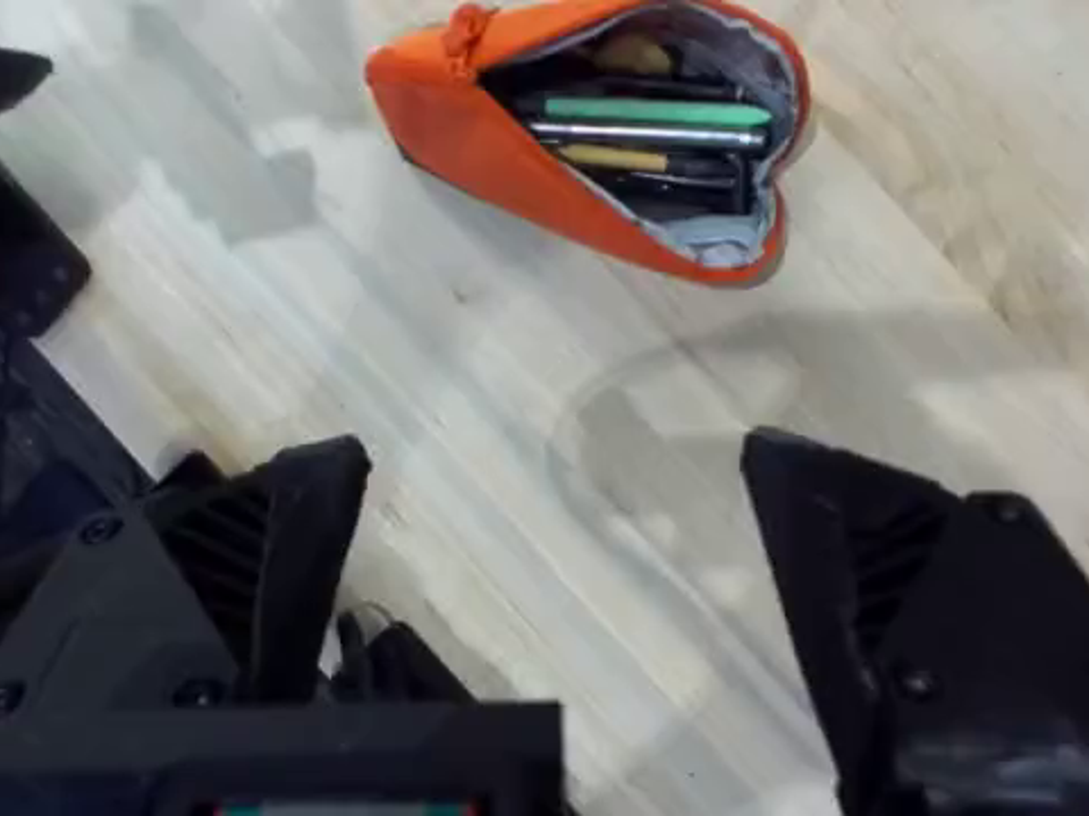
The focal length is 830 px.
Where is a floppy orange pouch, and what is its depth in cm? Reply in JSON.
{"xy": [445, 75], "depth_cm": 38.3}
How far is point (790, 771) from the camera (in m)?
0.493
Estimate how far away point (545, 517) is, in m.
0.501
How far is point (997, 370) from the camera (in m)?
0.441
